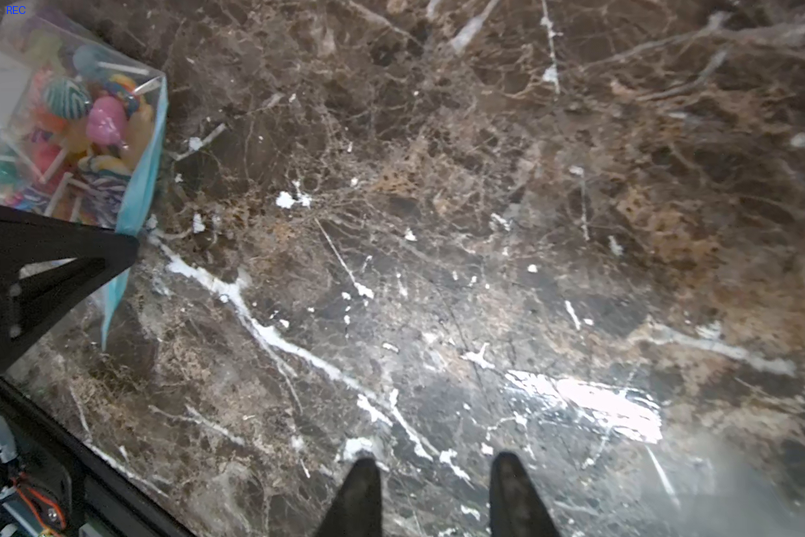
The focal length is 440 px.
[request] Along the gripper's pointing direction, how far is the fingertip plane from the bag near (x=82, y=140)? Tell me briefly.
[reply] About 0.167 meters, forward only.
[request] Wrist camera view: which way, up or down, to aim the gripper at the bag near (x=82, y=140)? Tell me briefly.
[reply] Shift up.
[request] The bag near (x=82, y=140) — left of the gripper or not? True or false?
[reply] True.
